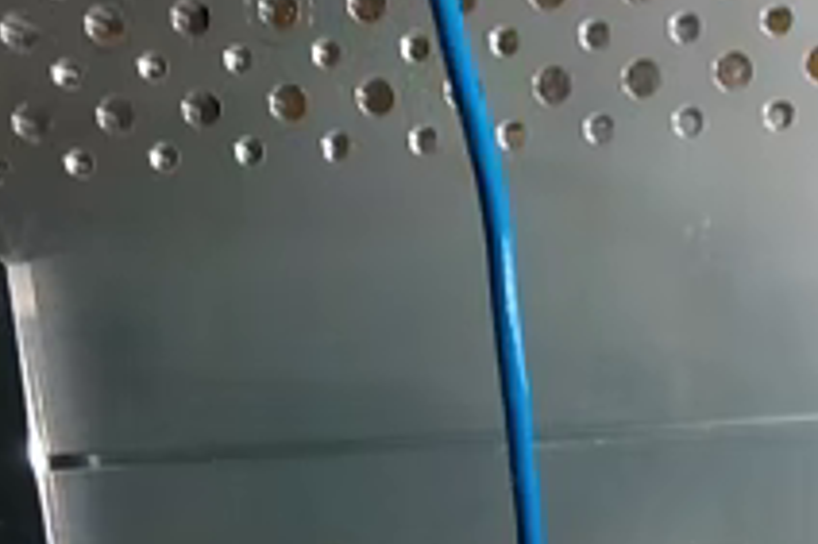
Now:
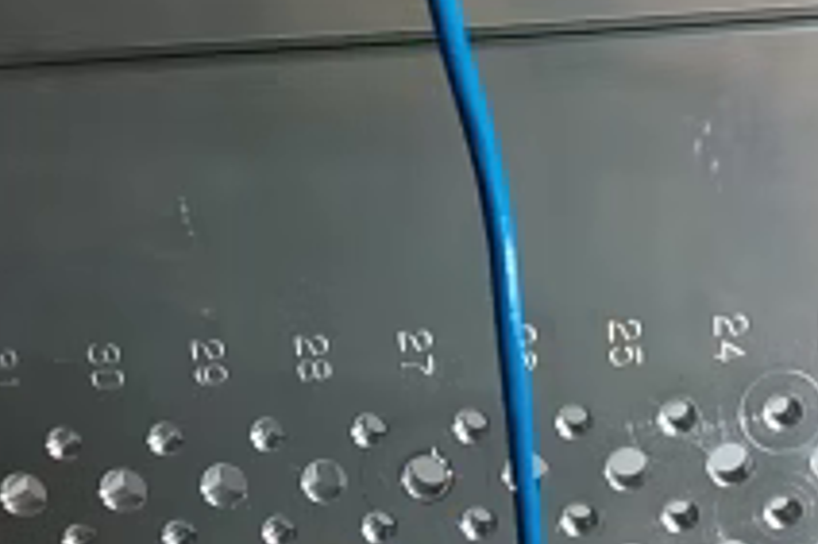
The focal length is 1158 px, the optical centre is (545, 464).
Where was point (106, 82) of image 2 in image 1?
[278, 465]
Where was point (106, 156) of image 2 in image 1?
[276, 516]
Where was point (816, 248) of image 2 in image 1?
out of view
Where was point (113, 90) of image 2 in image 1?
[284, 470]
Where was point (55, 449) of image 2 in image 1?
out of view
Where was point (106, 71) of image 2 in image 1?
[279, 457]
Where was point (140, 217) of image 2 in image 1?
out of view
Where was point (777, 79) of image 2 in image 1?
[777, 461]
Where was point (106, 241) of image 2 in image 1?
out of view
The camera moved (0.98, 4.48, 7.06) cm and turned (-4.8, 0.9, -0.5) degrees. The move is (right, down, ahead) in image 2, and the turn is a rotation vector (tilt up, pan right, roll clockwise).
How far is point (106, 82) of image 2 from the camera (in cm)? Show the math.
Match in image 1: (278, 465)
Lens distortion: small
Corrected for the turn = (278, 465) rotated by (4.8, -0.9, 0.5) degrees = (258, 365)
Parallax in y = 365 - 82 = 283 px
Pixels from centre = 365 - 464 = -99 px
Depth = (focal length · move down - pixels from centre · move ahead) / parallax = (1158 · 4.48 - (-99) · 7.06) / 283 = (5187.84 - (-698.94)) / 283 = 5886.78 / 283 = 20.8 cm
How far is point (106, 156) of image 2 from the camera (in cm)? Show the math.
Match in image 1: (276, 516)
Lens distortion: small
Corrected for the turn = (276, 516) rotated by (4.8, -0.9, 0.5) degrees = (257, 417)
Parallax in y = 417 - 156 = 261 px
Pixels from centre = 417 - 464 = -47 px
Depth = (focal length · move down - pixels from centre · move ahead) / parallax = (1158 · 4.48 - (-47) · 7.06) / 261 = (5187.84 - (-331.82)) / 261 = 5519.66 / 261 = 21.1 cm
